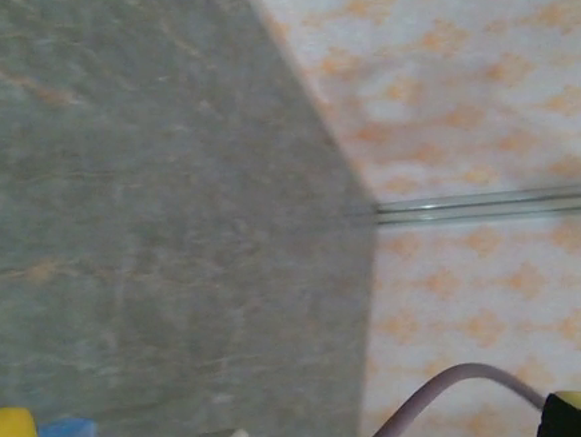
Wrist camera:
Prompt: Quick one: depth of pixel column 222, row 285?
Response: Estimated at 445 millimetres.

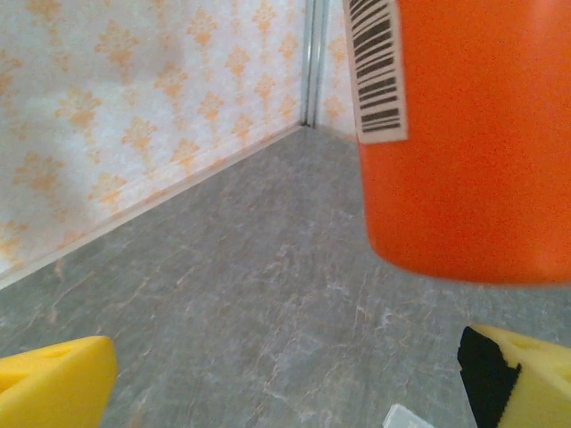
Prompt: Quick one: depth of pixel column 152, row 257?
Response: Estimated at 460 millimetres.

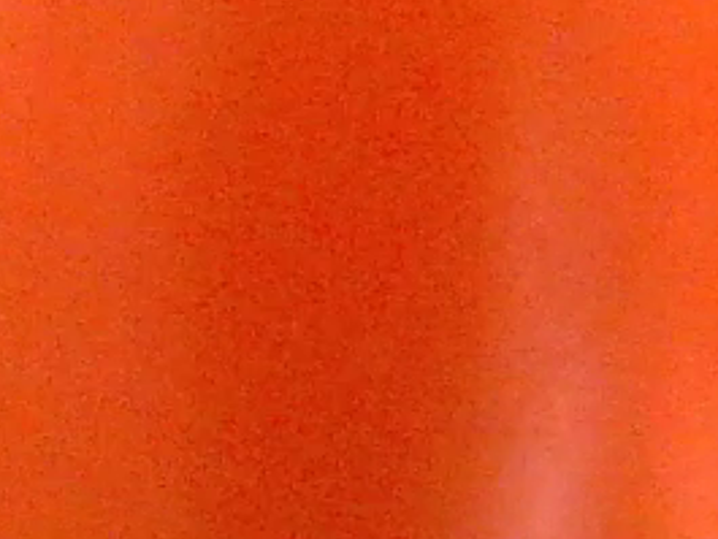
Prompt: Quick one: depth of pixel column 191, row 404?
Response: Estimated at 50 millimetres.

